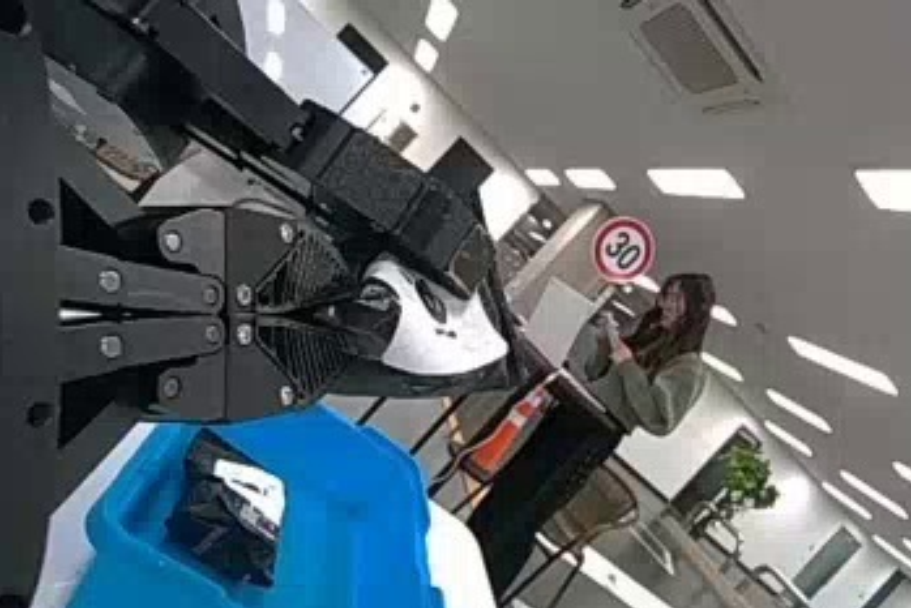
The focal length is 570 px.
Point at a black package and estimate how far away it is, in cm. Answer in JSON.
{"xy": [225, 517], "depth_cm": 38.3}
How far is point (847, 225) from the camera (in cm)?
339.4
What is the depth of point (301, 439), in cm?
56.5
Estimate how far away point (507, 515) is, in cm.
196.2
